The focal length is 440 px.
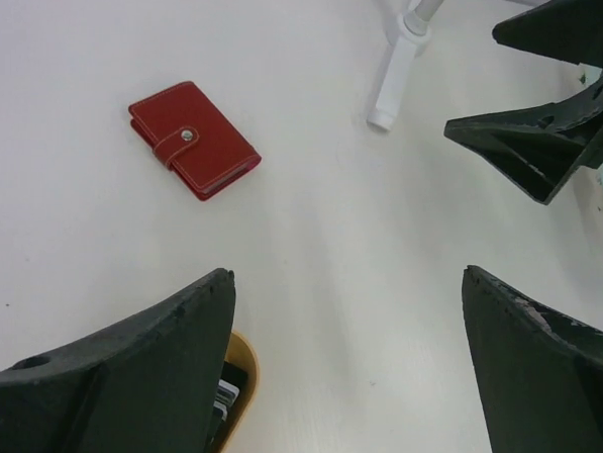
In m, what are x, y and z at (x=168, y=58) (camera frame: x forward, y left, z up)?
(0.463, 0.135, 0.173)

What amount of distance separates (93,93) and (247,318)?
0.825ft

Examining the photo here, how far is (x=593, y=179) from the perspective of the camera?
600 millimetres

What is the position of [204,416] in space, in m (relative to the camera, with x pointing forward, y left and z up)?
(0.121, 0.026, -0.051)

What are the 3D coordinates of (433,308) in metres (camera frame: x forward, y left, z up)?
(0.442, -0.138, -0.086)

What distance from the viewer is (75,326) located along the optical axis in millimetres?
349

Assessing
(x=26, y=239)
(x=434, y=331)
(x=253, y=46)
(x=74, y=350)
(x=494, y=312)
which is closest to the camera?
(x=74, y=350)

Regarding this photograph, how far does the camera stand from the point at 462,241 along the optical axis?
1.593ft

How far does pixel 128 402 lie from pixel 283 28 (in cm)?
51.9

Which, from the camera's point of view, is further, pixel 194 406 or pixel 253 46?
pixel 253 46

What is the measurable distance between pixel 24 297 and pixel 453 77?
547 millimetres

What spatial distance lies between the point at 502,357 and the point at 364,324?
31.8cm

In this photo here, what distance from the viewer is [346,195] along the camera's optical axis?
0.46 metres

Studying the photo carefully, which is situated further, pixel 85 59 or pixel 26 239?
pixel 85 59

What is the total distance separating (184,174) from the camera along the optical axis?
1.299ft

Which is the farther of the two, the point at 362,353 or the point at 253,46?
the point at 253,46

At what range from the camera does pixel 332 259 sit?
1.414 feet

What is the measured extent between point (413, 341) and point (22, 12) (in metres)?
0.48

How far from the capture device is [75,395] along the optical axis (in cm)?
6.7

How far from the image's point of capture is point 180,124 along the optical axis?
0.41 meters

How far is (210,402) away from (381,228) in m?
0.35

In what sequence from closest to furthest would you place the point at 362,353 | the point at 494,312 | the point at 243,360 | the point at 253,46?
the point at 494,312 < the point at 243,360 < the point at 362,353 < the point at 253,46

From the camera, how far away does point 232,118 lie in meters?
0.46
